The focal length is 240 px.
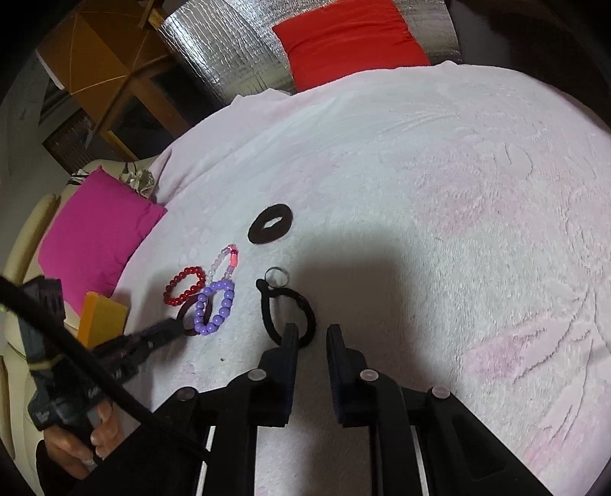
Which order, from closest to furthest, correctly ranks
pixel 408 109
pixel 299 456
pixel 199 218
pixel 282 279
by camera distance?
pixel 299 456 → pixel 282 279 → pixel 408 109 → pixel 199 218

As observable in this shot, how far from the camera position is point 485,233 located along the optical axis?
123 mm

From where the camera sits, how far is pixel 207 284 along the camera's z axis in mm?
234

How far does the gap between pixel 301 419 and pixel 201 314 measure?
14.1 cm

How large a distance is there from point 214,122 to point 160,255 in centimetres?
38.1

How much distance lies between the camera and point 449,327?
0.11m

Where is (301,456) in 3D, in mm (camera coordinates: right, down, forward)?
(-5, 112, 107)

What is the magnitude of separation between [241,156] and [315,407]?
0.42m

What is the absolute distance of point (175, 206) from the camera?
1.494 feet

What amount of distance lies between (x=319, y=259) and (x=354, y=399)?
11.9 cm

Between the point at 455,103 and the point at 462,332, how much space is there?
297 mm

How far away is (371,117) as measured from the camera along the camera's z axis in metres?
0.26

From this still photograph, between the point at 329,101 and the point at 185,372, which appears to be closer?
the point at 185,372

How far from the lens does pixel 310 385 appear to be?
0.13 metres

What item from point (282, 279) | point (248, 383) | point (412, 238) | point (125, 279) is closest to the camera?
point (248, 383)

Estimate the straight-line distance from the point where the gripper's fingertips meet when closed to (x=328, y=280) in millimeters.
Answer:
46

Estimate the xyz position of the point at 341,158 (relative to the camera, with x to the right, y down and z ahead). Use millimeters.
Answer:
(34, -116, 229)

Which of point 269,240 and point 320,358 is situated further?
point 269,240

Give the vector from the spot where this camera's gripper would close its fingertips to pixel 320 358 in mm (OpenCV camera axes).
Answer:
(6, 19, 8)

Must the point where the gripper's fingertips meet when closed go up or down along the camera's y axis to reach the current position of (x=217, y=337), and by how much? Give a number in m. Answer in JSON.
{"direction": "down", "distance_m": 0.024}

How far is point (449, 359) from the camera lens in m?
0.10

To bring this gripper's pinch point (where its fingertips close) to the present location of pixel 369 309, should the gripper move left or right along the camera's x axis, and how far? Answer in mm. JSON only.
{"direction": "right", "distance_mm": 36}

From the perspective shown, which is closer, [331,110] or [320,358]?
[320,358]

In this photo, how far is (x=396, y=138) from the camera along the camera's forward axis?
0.686ft

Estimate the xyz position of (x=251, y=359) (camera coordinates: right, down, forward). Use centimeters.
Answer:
(-4.3, 6.7, 16.0)

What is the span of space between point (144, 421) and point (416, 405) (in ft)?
0.29

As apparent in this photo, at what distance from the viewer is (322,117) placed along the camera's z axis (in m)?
0.33
